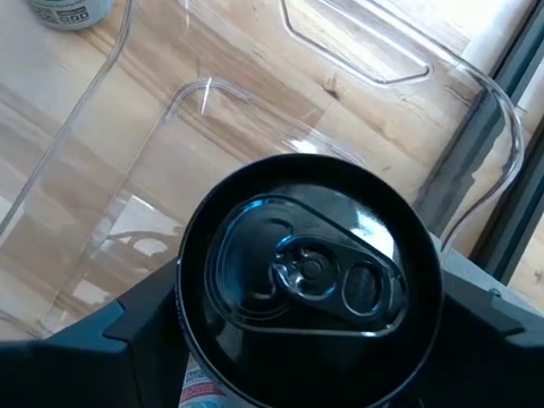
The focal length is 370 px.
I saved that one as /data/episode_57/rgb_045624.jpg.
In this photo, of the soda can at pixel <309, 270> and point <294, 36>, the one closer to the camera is the soda can at pixel <309, 270>.
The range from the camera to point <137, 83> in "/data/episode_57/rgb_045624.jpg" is twenty-three centimetres.
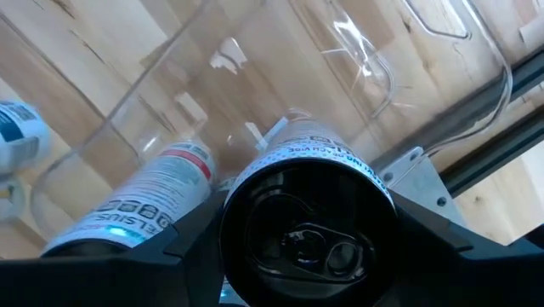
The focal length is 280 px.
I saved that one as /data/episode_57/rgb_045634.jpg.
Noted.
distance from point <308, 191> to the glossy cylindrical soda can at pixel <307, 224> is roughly one centimetre
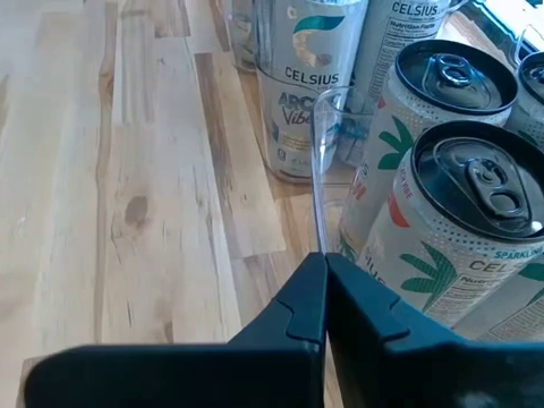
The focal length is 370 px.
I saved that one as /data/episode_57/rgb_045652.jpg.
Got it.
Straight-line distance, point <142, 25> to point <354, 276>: forty-nine centimetres.
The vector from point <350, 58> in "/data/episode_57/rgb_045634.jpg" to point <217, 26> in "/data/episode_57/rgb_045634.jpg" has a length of twelve centimetres.
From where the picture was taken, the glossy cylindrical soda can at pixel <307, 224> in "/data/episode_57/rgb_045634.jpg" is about nine centimetres away.
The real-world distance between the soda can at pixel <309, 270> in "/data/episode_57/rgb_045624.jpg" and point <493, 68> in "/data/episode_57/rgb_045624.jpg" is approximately twenty-nine centimetres.
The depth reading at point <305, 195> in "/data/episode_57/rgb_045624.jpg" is eight centimetres.
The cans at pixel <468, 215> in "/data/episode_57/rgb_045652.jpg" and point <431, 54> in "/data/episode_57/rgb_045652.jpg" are ten centimetres apart.
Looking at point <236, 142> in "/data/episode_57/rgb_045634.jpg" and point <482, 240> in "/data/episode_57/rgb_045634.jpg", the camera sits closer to point <482, 240> in "/data/episode_57/rgb_045634.jpg".
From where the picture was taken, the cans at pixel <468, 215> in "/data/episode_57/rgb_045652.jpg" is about thirteen centimetres away.
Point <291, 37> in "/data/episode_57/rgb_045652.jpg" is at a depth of twenty-three centimetres.
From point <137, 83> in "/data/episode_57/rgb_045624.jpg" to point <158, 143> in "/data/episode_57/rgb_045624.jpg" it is four centimetres.
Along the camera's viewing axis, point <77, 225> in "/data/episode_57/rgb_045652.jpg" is twenty-nine centimetres out.
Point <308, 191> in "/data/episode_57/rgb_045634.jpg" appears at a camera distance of nine centimetres.
